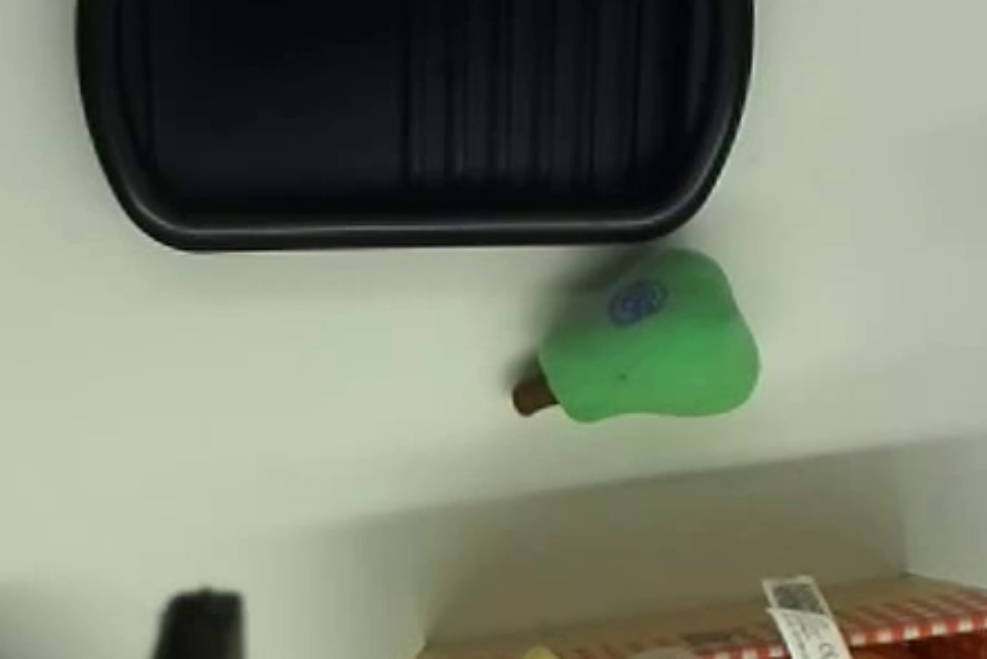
Operator: Would shoving the green pear toy rightward bring it closer to the middle of the picture?
Robot: no
Operator: A person stands across from the camera looking straight at it. To that person, is the green pear toy on the right or left side of the white tag near <809, 626>?
Robot: right
Operator: Does a leftward nudge carry the white tag near <809, 626> toward the centre or away from the centre of the image?
Robot: toward the centre
